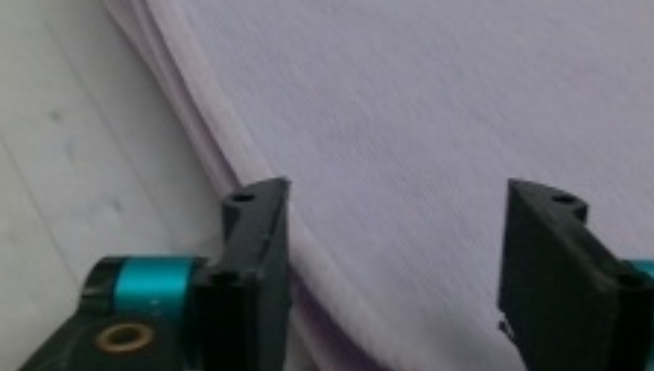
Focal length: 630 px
does point (354, 141) sit closer to the lens than the mat at (491, 65) does yes
Compute the depth of the towel at (532, 39) in camera coordinates. [cm] Just the number. 19.1
how far is it the mat at (491, 65) to the towel at (532, 39)
[cm] Just the number. 2.3
Check whether the distance from the camera to point (86, 346) is below 4 centimeters. no
Which one is farther, camera-wise: point (226, 343) or point (462, 16)? point (462, 16)
